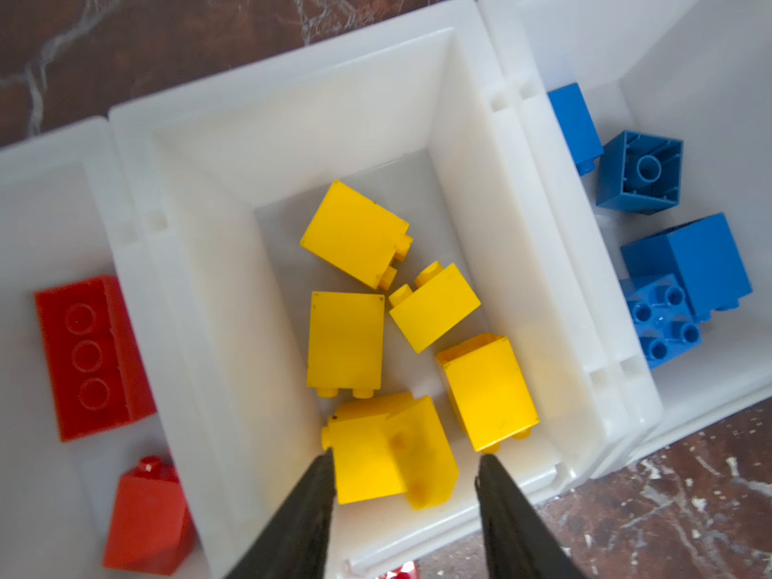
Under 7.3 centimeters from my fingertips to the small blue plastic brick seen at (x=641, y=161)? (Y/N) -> N
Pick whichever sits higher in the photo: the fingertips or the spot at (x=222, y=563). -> the fingertips
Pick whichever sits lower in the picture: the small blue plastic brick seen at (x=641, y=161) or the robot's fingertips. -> the robot's fingertips
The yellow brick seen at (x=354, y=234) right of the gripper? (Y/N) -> N
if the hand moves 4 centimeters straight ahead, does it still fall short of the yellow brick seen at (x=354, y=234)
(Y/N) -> Y
